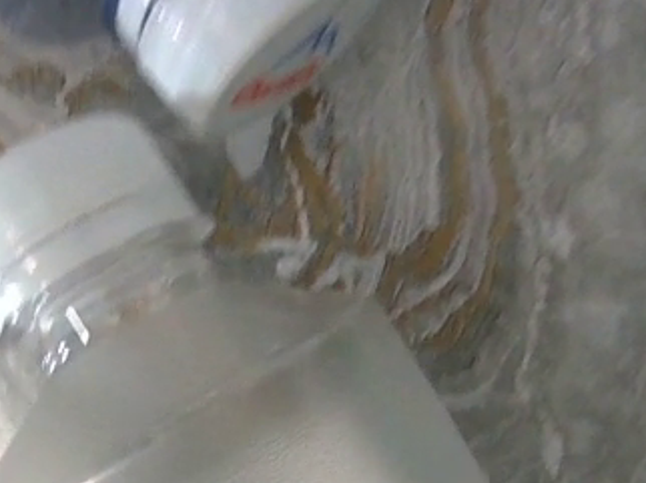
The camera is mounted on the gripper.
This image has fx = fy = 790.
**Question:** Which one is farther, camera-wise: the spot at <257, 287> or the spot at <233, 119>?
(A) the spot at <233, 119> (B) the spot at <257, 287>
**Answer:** B

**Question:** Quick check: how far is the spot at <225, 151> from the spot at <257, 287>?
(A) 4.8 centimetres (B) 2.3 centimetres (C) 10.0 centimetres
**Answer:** B

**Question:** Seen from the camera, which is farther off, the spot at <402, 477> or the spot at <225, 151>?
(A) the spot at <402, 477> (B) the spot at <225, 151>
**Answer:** B

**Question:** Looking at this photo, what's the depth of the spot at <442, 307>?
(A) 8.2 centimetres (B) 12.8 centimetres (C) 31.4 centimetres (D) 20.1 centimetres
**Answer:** B

